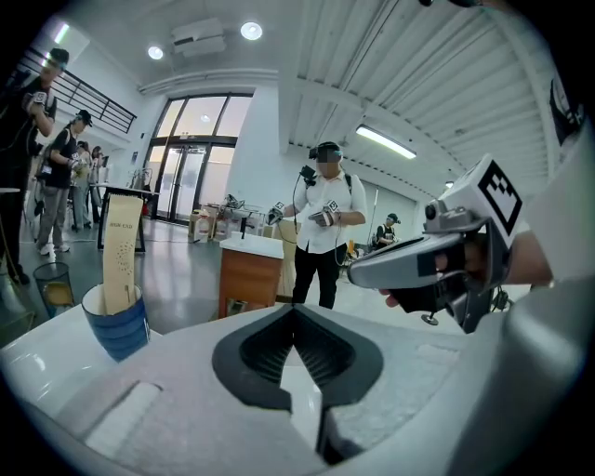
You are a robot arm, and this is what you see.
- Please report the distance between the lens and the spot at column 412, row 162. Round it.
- 2.5 m
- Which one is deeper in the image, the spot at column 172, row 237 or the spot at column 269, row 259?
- The spot at column 172, row 237
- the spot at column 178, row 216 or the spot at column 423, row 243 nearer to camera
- The spot at column 423, row 243
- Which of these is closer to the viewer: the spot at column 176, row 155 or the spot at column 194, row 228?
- The spot at column 194, row 228
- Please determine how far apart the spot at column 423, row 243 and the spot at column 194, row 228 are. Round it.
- 3.1 m
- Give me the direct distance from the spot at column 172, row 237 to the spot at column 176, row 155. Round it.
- 2.9 m
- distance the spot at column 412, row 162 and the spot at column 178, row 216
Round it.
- 6.3 m
